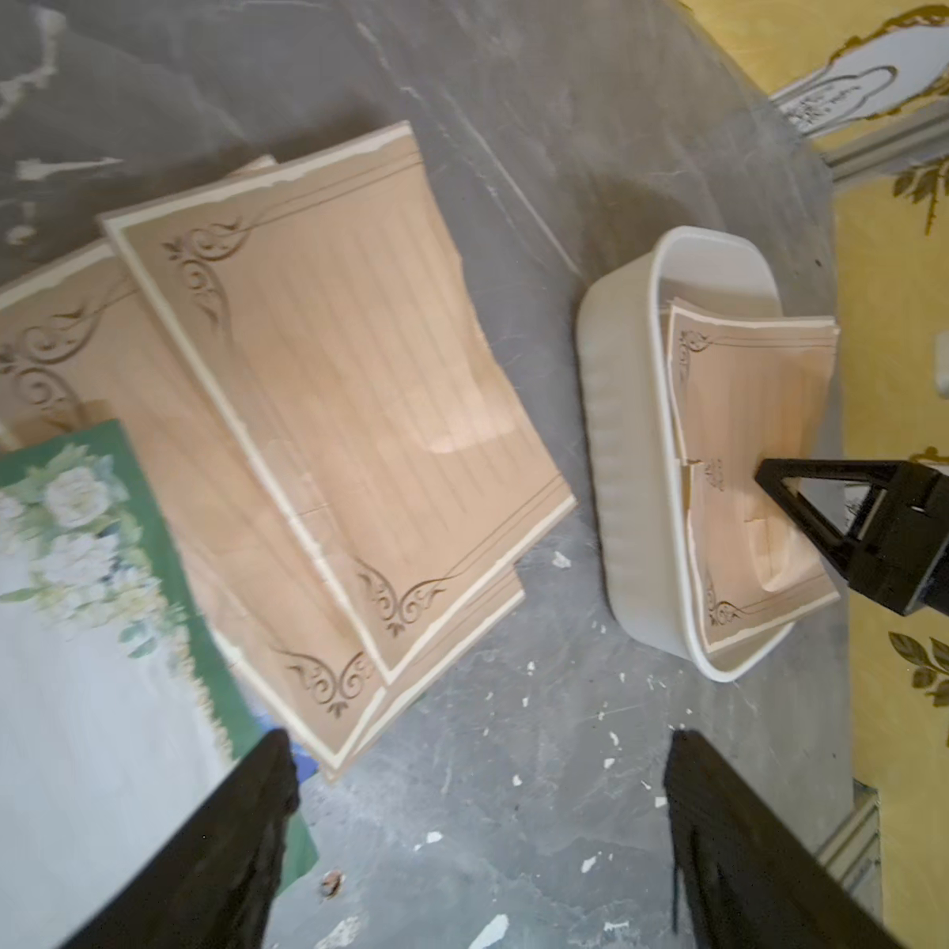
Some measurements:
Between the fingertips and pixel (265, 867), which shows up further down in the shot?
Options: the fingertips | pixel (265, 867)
pixel (265, 867)
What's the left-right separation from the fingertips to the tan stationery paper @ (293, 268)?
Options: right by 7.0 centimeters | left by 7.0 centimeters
left by 7.0 centimeters
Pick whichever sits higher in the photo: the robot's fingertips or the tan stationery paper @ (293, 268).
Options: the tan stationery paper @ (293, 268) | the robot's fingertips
the tan stationery paper @ (293, 268)
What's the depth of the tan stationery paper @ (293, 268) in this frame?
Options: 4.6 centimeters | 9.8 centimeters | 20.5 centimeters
20.5 centimeters
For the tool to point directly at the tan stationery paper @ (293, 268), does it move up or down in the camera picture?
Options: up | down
up
